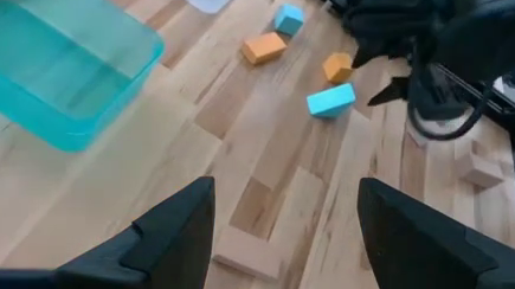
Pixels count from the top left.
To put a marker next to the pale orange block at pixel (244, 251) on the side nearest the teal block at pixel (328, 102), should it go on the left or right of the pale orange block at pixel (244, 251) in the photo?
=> right
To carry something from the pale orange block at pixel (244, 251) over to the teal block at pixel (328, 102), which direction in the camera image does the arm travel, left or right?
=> right
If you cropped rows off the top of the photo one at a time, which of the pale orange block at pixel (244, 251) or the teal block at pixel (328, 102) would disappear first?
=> the teal block
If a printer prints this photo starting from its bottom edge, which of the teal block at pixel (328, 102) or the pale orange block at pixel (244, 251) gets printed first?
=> the pale orange block
